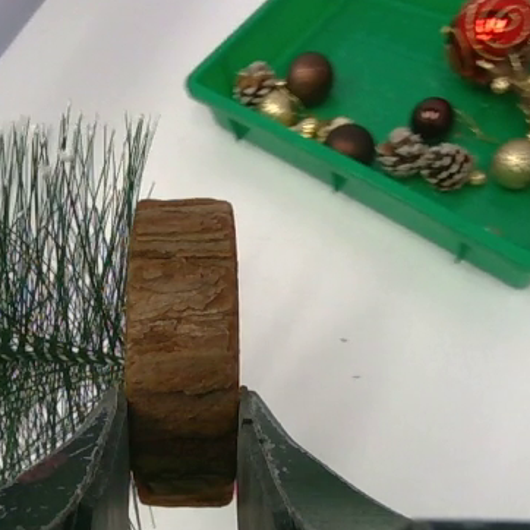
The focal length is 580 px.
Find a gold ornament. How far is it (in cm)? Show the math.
Position in the image: (520, 161)
Edge pixels: (510, 188), (527, 139)
Size in the image = sqrt((527 - 510)^2 + (188 - 139)^2) = 52 px
Real size: about 3.8 cm
Distance = focal length * real size / size in the image = 580 * 3.8 / 52 = 42.4 cm
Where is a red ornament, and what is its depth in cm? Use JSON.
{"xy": [501, 19], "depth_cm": 45.7}
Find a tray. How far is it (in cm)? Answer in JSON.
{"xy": [374, 19], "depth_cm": 59.1}
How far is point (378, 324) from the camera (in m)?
0.451
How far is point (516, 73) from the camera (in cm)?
44.6
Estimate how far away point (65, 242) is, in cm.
16.1
